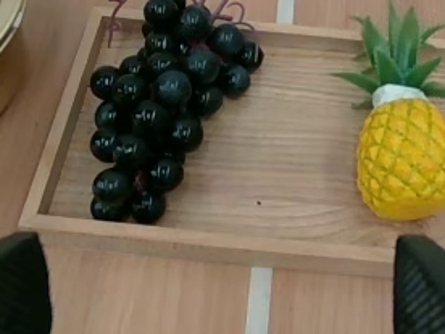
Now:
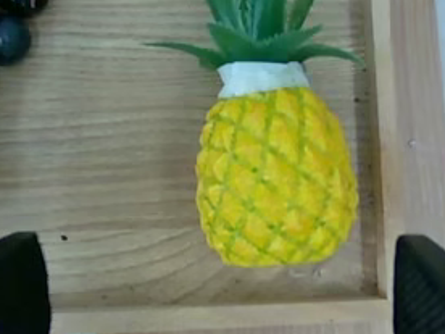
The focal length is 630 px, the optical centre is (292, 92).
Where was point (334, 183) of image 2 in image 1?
out of view
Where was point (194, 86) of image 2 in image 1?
[348, 122]
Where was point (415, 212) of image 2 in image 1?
out of view
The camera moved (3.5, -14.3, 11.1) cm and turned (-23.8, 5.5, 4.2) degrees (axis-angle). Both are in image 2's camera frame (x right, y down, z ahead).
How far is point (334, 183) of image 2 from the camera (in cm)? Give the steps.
In image 1: out of view, so can't triangulate
Depth by eye ~ 21.1 cm
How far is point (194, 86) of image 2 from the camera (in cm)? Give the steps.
In image 1: (348, 122)
Lens distortion: small
Corrected for the turn = (348, 122) rotated by (23.8, -5.5, -4.2) degrees = (280, -153)
Disparity in y = -153 - 86 = -239 px
Pixels from centre = -153 - 92 = -245 px
Depth = (focal length * move down - pixels from centre * move ahead) / disparity = (630 * (-14.3) - (-245) * 11.1) / (-239) = (-9009 - (-2719.5)) / (-239) = -6289.5 / (-239) = 26.3 cm
